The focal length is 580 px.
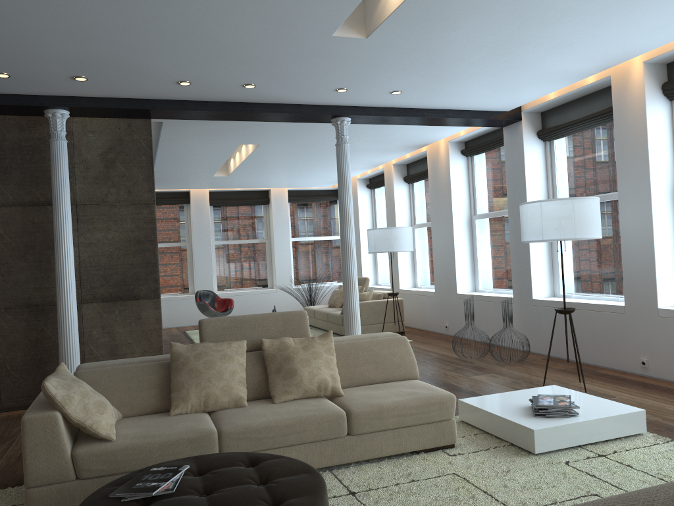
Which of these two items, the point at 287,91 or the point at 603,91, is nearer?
the point at 287,91

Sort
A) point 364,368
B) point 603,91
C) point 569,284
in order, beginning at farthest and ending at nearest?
point 569,284, point 603,91, point 364,368

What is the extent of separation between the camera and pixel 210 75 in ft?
17.0

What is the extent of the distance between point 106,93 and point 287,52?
1983mm

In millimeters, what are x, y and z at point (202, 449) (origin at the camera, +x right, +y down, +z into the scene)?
(-762, 1112, 3304)

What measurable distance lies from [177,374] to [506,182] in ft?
17.4

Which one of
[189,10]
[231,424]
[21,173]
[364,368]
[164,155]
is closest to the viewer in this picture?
[231,424]

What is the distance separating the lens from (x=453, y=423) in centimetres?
385

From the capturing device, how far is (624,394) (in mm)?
5050

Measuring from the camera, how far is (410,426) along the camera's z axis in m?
3.75

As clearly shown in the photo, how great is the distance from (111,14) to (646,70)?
4728mm

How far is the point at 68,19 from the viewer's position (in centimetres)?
388

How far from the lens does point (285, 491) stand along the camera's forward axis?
243cm

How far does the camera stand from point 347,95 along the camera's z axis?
6.08 metres

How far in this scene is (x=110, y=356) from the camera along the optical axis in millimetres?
6013

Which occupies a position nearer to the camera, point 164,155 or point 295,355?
point 295,355

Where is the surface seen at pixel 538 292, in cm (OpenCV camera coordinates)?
(250, 49, 725)

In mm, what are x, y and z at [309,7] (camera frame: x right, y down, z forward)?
(-183, -1640, 3904)

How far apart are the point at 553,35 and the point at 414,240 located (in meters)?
6.39

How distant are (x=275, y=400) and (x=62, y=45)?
9.91 ft

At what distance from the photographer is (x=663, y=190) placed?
5556mm

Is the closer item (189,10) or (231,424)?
(231,424)

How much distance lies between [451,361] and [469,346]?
0.46 metres
